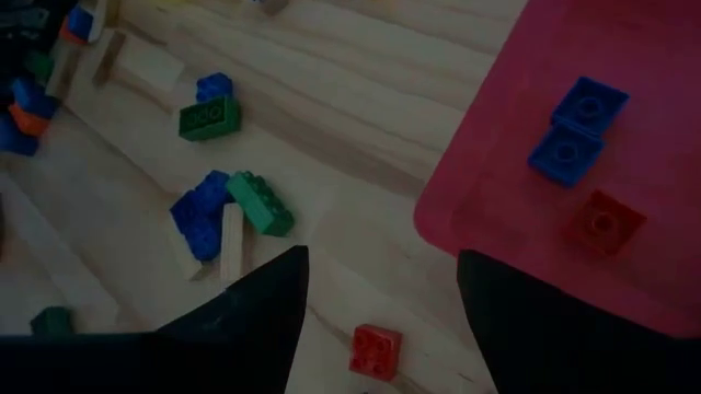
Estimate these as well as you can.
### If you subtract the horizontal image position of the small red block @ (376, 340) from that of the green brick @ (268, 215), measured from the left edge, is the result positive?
no

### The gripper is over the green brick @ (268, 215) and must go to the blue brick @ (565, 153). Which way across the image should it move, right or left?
right

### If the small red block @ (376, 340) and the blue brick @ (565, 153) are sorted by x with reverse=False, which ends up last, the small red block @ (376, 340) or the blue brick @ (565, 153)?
the blue brick

